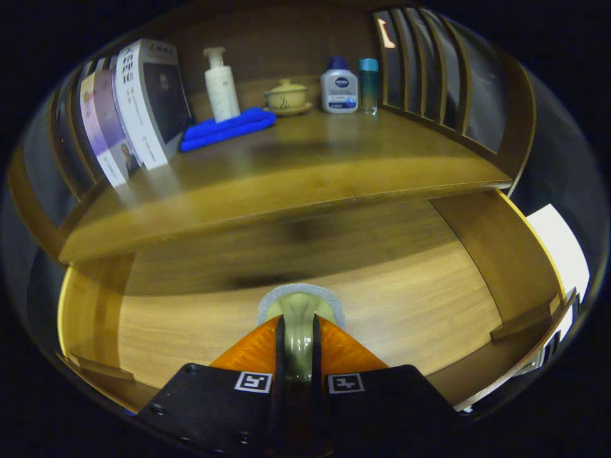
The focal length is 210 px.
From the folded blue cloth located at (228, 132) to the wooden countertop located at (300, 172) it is 15.7cm.
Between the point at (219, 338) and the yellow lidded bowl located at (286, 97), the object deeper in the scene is the yellow lidded bowl located at (286, 97).
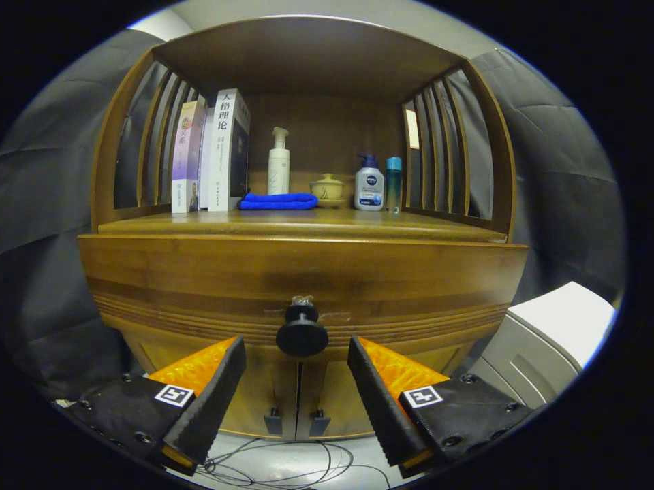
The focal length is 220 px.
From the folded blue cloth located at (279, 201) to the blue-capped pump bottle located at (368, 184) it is 19.9cm.
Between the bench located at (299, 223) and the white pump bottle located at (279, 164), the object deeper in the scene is the white pump bottle.
